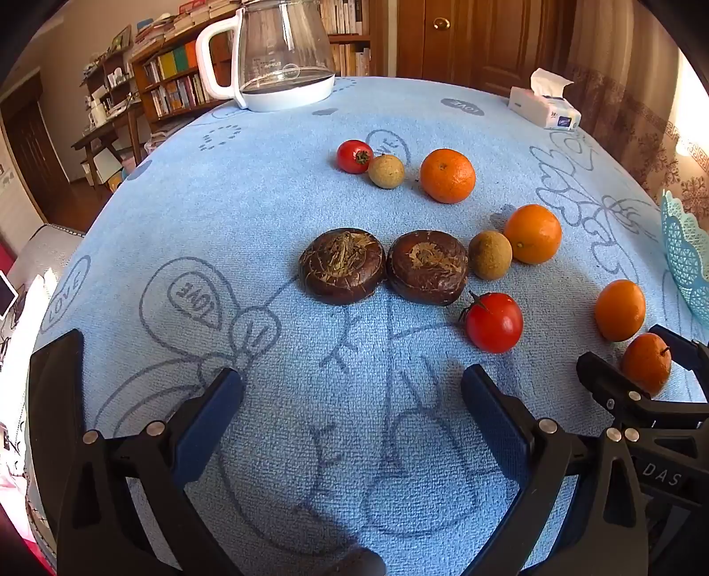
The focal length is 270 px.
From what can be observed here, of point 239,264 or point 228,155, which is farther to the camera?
point 228,155

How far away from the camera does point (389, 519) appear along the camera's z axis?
0.07 metres

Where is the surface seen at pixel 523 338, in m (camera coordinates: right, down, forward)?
(0.088, 0.024, 0.119)

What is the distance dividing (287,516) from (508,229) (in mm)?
183

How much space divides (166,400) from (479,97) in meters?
0.57

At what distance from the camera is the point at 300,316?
0.427ft

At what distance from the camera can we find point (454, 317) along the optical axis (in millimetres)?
128

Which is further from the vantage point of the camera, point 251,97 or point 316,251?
point 251,97

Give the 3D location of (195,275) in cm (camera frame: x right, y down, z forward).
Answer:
(-9.4, -1.0, 14.5)

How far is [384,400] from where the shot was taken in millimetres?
104

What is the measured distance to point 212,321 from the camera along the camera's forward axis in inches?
4.99

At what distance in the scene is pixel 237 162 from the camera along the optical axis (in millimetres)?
215

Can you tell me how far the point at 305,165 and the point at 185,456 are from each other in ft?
0.71

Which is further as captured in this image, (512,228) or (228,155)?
(228,155)

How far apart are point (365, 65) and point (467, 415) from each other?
4.218 ft

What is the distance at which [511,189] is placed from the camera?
0.634 feet

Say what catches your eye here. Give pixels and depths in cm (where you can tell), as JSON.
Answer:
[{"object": "glass kettle", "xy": [284, 53]}, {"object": "red tomato", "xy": [494, 322], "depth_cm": 10.5}]

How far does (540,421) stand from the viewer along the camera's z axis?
63 millimetres
